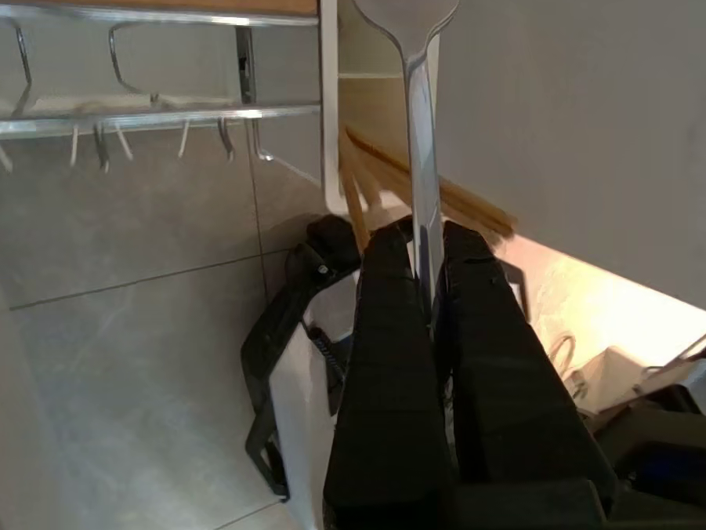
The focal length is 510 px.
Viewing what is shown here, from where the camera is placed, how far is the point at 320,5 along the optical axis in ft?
0.941

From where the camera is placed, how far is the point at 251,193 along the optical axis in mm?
819

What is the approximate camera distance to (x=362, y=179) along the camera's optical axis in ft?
1.065

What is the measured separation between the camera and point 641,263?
24.8cm

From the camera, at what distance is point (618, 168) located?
0.249 metres

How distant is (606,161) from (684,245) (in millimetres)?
57

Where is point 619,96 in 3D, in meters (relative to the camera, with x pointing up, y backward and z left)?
(0.083, -0.241, -0.131)

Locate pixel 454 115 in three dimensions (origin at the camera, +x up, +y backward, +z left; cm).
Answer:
(10.2, -34.3, -7.0)

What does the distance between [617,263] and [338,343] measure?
562 mm

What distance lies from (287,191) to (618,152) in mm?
643

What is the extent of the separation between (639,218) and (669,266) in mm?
28

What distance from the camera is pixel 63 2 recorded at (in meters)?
0.246

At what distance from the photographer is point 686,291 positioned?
229mm

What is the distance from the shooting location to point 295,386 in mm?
780

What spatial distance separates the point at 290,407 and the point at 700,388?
0.552 m

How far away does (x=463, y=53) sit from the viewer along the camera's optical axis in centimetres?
32.5

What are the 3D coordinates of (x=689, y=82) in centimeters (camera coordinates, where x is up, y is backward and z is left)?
(8.0, -21.2, -14.8)

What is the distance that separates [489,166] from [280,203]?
0.560 metres
